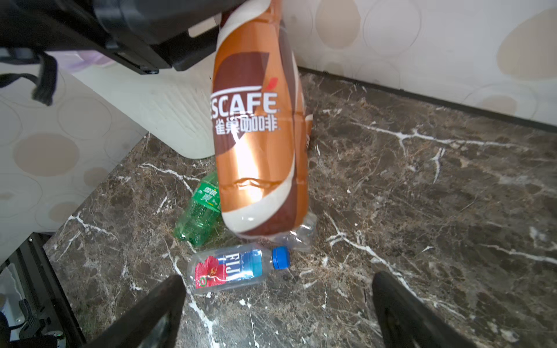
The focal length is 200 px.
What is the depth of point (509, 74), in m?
0.332
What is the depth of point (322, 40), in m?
0.477
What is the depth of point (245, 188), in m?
0.100
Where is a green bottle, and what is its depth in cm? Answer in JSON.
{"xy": [199, 210], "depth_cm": 34.8}
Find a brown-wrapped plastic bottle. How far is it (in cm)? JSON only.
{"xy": [256, 135], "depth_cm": 9.7}
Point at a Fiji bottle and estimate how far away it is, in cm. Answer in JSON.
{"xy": [235, 268], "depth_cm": 29.0}
